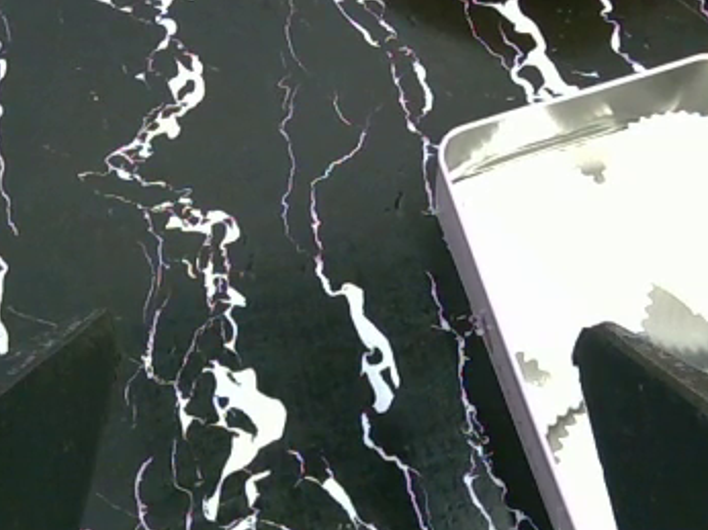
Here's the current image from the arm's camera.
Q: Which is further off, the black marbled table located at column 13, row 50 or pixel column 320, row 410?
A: black marbled table located at column 13, row 50
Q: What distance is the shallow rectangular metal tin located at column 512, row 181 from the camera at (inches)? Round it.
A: 12
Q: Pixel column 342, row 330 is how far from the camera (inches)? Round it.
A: 12
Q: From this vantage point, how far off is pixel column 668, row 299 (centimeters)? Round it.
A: 28
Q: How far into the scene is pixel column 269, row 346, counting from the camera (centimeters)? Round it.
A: 31
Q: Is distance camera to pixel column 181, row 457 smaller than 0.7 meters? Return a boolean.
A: True
